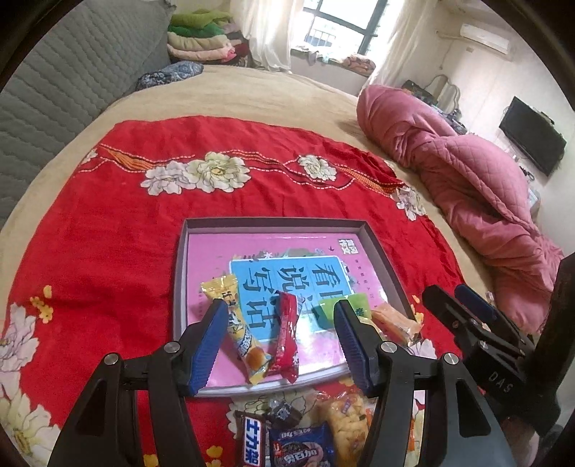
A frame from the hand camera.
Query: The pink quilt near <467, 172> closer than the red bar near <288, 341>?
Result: No
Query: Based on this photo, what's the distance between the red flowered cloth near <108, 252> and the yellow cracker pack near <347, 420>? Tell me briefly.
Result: About 13.9 inches, straight-line.
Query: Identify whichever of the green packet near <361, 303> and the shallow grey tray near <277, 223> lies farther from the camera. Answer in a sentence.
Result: The shallow grey tray is farther.
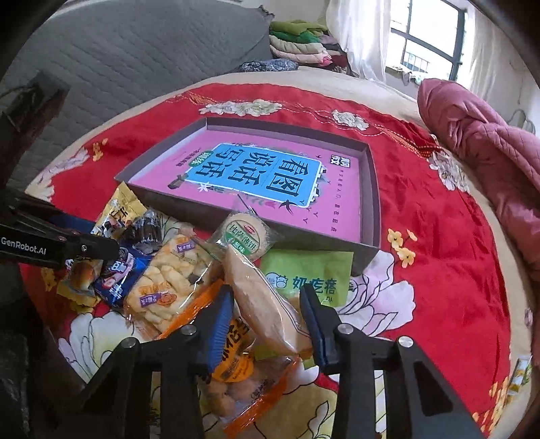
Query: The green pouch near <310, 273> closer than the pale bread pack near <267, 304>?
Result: No
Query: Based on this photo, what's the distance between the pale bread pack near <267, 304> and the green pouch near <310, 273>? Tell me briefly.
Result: About 2.5 inches, straight-line.
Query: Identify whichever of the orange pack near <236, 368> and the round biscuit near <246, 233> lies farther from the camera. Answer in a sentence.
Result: The round biscuit is farther.
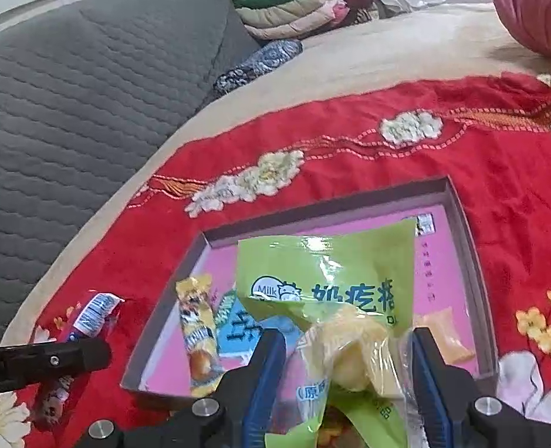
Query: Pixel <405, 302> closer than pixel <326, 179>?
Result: Yes
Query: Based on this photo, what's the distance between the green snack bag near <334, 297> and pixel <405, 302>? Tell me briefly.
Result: About 1.0 inches, straight-line.
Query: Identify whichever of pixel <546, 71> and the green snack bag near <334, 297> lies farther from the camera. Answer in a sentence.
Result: Pixel <546, 71> is farther.
